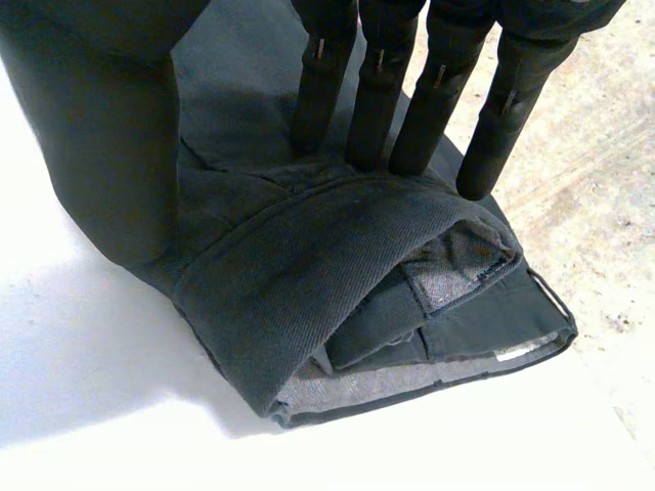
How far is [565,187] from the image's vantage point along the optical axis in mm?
605

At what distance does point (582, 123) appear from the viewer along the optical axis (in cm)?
59.7

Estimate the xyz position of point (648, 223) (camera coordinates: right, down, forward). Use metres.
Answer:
(0.440, -0.025, 0.542)

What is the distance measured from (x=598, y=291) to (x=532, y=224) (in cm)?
13.1

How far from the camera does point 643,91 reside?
0.556 metres

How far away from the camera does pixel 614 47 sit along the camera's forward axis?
57.9 centimetres

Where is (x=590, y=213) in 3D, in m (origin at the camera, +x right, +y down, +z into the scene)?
(0.388, -0.042, 0.583)

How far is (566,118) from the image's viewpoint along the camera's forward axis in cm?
61.1

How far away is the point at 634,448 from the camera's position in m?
0.509

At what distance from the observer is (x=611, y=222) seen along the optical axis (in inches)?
22.32

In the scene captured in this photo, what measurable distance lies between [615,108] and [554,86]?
0.308 ft

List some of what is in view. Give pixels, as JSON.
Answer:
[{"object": "hem", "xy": [306, 267]}]

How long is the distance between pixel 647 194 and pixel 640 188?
1.2cm

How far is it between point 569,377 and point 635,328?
0.488 ft

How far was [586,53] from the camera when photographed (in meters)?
0.600
